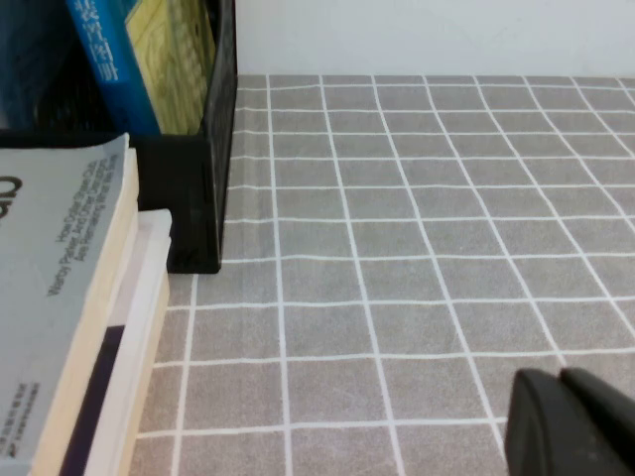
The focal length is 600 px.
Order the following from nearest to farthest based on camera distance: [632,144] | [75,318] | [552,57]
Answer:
[75,318] → [632,144] → [552,57]

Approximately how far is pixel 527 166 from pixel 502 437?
0.844ft

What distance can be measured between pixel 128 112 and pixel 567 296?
0.922 ft

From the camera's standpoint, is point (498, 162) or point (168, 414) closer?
point (168, 414)

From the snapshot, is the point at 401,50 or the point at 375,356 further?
the point at 401,50

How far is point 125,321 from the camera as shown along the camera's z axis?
26.7 centimetres

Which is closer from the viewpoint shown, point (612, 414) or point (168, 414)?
point (612, 414)

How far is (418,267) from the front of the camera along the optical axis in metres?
0.374

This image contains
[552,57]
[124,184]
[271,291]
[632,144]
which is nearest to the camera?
[124,184]

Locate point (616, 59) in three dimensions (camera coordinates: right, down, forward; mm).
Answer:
(301, -193, 607)

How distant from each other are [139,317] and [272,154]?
0.229m

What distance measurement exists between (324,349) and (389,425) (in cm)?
5.4

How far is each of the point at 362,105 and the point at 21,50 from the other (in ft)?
0.901

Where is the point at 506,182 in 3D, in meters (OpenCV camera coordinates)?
(0.144, -0.051, 0.455)

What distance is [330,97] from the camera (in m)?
0.550

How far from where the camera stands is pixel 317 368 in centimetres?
30.9

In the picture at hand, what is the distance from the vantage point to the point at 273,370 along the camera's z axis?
0.307 m

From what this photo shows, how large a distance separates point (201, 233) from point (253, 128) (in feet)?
0.606

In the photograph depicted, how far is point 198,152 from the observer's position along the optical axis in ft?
0.999

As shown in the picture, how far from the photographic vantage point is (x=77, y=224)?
0.828 feet

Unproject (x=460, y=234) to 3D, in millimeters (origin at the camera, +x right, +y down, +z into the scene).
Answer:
(97, -11, 402)

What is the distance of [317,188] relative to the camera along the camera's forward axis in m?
0.436

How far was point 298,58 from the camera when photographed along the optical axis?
1.886 ft
